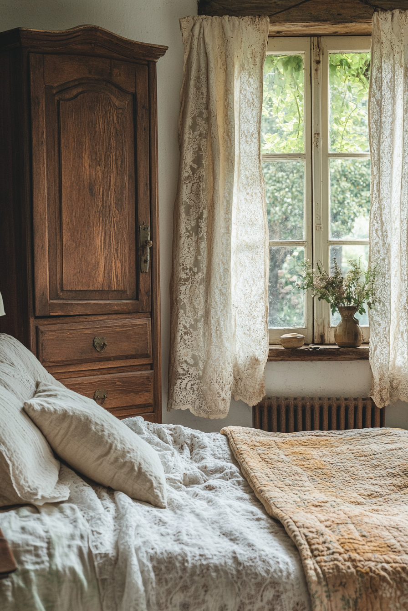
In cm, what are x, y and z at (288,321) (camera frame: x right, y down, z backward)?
(50, 9, -294)

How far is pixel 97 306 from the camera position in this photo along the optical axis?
2.23m

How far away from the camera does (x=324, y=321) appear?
2936 mm

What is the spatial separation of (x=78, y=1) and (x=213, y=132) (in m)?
1.02

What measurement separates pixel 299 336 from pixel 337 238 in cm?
64

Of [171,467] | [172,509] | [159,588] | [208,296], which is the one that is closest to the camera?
[159,588]

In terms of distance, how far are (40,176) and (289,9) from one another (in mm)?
1684

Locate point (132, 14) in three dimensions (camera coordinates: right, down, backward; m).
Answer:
(-0.39, -1.59, -2.73)

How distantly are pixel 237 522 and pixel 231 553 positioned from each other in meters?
0.12

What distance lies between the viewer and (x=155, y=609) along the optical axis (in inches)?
34.7

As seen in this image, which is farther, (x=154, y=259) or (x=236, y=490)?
(x=154, y=259)

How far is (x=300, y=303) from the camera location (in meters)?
2.94

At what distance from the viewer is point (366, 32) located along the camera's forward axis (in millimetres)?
2844

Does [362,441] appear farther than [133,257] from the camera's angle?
No

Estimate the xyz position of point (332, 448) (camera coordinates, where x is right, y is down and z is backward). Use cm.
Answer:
(41, 45, -159)

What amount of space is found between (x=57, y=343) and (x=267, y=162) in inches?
62.8

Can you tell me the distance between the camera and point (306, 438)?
170cm

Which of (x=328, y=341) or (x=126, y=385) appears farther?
(x=328, y=341)

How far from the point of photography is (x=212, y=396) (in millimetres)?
2641

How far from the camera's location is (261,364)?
2.69 m

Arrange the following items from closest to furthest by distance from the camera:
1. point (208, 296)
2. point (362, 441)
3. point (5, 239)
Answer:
point (362, 441) → point (5, 239) → point (208, 296)

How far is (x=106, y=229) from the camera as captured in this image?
2260mm

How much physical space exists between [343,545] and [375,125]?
232 cm
